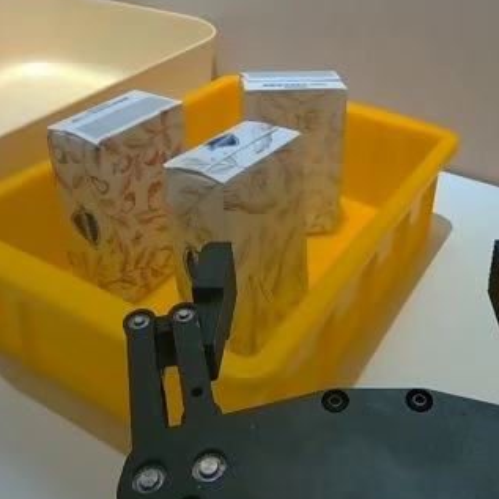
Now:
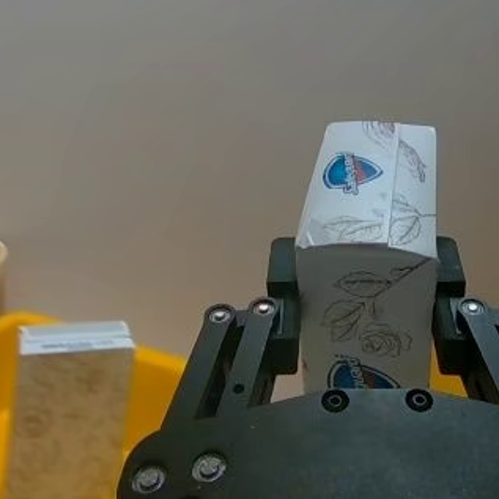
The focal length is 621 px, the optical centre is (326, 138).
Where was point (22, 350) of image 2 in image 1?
[246, 87]
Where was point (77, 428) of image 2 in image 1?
[300, 163]
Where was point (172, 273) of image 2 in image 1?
[370, 40]
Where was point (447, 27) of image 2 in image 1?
out of view
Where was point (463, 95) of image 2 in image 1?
out of view
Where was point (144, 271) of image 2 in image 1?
[342, 41]
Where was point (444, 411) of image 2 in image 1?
on the gripper
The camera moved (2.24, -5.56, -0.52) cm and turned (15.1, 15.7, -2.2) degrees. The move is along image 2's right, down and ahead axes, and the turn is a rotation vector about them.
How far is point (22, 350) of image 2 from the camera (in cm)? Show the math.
Same point in image 1: (246, 87)
Lens distortion: small
With the camera's turn undone = (246, 87) rotated by (-15.1, -15.7, 2.2) degrees = (57, 249)
Shift in y = 249 - 350 = -101 px
Pixels from centre = 249 - 138 = 111 px
Depth = (focal length * move down - pixels from centre * move ahead) / shift = (621 * (-5.56) - 111 * (-0.52)) / (-101) = (-3452.76 - (-57.72)) / (-101) = -3395.04 / (-101) = 33.6 cm
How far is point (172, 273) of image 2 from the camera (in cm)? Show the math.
Same point in image 1: (370, 40)
Lens distortion: small
With the camera's turn undone = (370, 40) rotated by (-15.1, -15.7, 2.2) degrees = (198, 204)
Shift in y = 204 - 273 = -69 px
Pixels from centre = 204 - 138 = 66 px
Depth = (focal length * move down - pixels from centre * move ahead) / shift = (621 * (-5.56) - 66 * (-0.52)) / (-69) = (-3452.76 - (-34.32)) / (-69) = -3418.44 / (-69) = 49.5 cm
